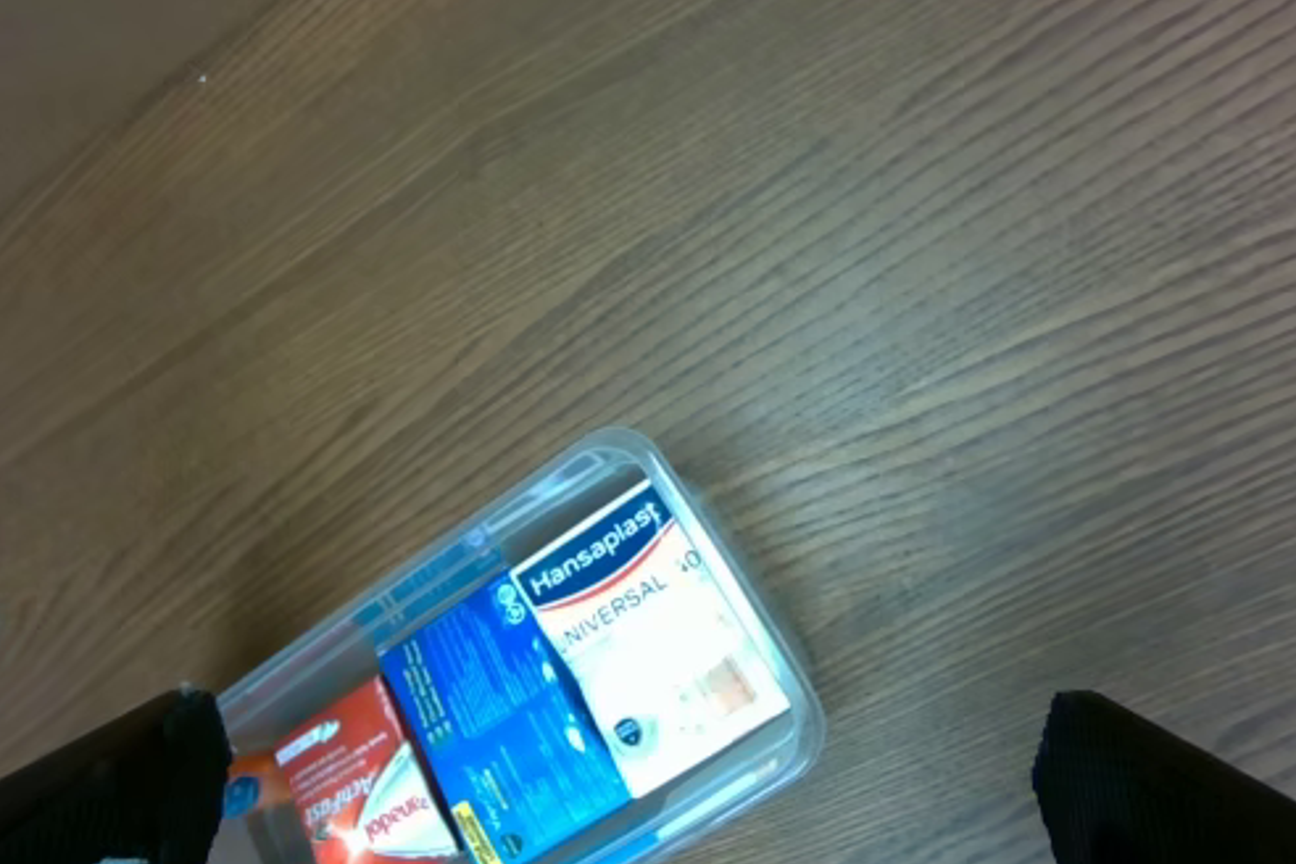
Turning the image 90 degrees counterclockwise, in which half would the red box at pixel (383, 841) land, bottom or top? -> Bottom.
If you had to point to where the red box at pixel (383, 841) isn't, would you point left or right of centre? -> Right.
